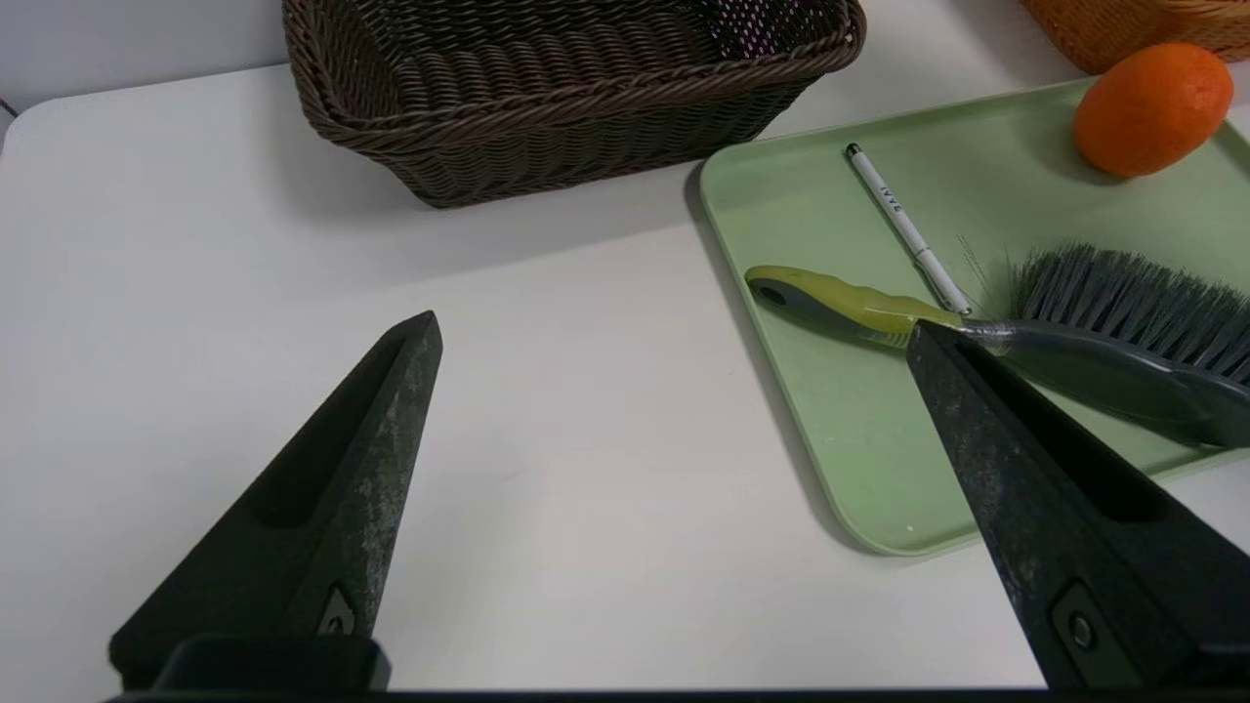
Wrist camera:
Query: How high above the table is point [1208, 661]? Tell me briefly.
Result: Point [1208, 661] is 0.249 m above the table.
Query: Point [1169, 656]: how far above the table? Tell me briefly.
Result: Relative to the table, the height of point [1169, 656] is 0.247 m.
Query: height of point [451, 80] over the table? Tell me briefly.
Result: Measured up from the table, point [451, 80] is at 0.015 m.
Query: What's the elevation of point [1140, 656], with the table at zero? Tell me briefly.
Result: Relative to the table, the height of point [1140, 656] is 0.243 m.
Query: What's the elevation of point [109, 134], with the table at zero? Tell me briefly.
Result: Measured up from the table, point [109, 134] is at 0.000 m.
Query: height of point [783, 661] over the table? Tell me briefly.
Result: Point [783, 661] is 0.000 m above the table.
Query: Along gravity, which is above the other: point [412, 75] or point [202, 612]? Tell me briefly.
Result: Of point [412, 75] and point [202, 612], point [202, 612] is higher.
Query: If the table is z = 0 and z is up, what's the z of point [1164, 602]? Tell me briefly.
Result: Relative to the table, the height of point [1164, 602] is 0.248 m.
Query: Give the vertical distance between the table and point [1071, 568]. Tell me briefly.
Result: Relative to the table, the height of point [1071, 568] is 0.236 m.
